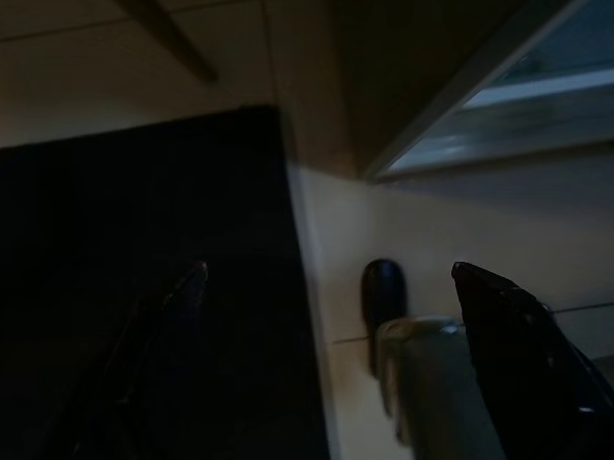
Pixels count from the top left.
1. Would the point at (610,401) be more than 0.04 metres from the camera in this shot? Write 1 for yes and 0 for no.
1
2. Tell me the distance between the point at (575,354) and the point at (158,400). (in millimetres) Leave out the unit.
75
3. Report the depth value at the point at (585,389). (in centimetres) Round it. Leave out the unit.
7
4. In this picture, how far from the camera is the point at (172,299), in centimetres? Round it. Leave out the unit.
8
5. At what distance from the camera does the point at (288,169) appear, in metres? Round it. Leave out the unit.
0.60
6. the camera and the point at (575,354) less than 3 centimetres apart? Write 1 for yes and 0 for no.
0
